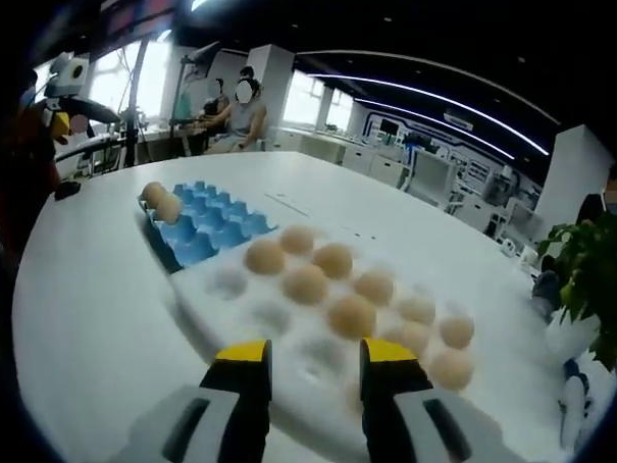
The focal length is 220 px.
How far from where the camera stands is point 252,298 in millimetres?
177

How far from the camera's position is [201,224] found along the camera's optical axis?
0.268 m

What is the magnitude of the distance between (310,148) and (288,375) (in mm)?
3476

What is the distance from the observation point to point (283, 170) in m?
0.721

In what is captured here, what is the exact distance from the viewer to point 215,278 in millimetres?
183

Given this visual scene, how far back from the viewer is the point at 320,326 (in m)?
0.162

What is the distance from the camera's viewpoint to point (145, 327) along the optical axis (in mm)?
139

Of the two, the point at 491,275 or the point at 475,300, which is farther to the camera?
the point at 491,275

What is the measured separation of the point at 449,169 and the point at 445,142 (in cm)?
627.3

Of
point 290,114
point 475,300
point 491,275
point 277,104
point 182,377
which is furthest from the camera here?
point 290,114

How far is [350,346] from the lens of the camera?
149mm

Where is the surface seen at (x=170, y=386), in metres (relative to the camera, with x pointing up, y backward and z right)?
(-0.114, -0.105, -0.106)

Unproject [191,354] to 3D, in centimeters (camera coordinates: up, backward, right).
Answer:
(-10.0, -13.6, -9.8)

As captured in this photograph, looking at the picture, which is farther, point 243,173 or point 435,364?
point 243,173

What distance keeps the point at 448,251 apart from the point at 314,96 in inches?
258.25

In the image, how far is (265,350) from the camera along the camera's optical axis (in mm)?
88

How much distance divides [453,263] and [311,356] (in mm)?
394

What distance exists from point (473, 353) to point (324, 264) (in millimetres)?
194

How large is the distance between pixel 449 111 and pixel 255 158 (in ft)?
21.139

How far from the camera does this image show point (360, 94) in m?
5.843

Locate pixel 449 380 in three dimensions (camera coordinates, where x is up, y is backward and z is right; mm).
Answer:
(-120, -113, 113)

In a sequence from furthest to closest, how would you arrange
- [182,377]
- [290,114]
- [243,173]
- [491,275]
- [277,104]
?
[290,114]
[277,104]
[243,173]
[491,275]
[182,377]

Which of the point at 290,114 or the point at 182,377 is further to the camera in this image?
the point at 290,114
